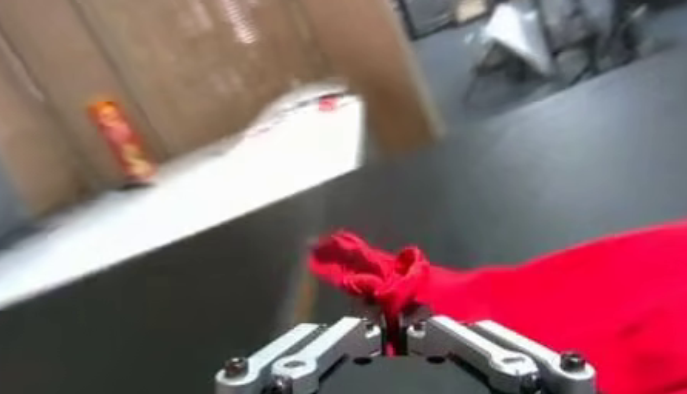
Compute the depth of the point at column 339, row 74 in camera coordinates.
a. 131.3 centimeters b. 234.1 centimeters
a
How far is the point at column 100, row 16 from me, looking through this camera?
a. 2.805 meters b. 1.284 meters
b
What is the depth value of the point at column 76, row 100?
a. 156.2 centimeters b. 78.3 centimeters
a
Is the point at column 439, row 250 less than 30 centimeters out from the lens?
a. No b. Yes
a
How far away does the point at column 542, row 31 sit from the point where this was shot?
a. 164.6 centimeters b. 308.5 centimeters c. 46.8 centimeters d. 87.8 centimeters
b
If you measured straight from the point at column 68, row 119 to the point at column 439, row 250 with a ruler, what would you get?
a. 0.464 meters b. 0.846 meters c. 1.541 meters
c
